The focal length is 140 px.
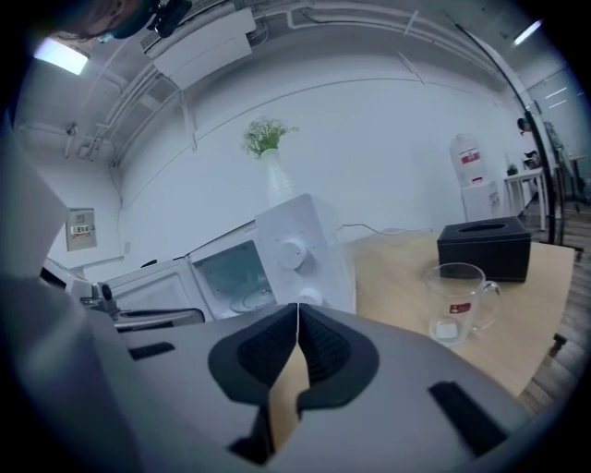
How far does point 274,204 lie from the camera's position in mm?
384

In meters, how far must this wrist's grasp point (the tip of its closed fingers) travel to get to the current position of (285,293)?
0.119

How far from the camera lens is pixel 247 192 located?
1028mm

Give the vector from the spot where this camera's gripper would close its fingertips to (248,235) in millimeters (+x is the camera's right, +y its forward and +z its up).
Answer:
(-89, 155, 56)

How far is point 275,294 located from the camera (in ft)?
0.875

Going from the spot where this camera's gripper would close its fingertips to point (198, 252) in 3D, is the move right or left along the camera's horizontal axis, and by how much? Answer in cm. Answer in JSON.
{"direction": "left", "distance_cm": 27.6}

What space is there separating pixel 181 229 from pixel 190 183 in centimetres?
44.9

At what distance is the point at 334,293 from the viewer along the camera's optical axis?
0.184 m

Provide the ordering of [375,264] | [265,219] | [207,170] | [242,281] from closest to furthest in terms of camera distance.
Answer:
[265,219], [375,264], [242,281], [207,170]

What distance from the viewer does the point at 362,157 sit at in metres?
0.941

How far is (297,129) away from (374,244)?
66.5 centimetres

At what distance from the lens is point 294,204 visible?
18.2 cm

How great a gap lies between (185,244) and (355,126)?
184.5 centimetres

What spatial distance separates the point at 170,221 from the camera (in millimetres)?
1120

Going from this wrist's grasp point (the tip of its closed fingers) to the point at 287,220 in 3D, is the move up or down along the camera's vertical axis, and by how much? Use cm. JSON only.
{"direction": "up", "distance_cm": 7.6}

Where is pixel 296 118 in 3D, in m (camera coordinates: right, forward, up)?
(-0.012, 0.964, 0.992)

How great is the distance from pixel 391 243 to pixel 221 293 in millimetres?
775

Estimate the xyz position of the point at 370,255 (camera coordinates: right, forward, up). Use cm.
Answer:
(32.5, 58.2, -8.4)

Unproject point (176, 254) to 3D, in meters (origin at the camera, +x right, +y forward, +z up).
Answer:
(-1.207, 1.123, -0.176)

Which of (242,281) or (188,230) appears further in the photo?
(188,230)

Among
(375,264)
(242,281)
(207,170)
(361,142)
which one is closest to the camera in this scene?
(375,264)

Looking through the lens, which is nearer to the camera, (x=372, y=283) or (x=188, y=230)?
(x=372, y=283)

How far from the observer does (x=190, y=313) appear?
0.116m

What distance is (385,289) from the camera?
12.27 inches

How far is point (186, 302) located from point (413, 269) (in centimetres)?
68.0

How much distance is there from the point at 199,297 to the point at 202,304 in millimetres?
27

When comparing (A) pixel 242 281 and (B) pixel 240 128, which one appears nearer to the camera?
(A) pixel 242 281
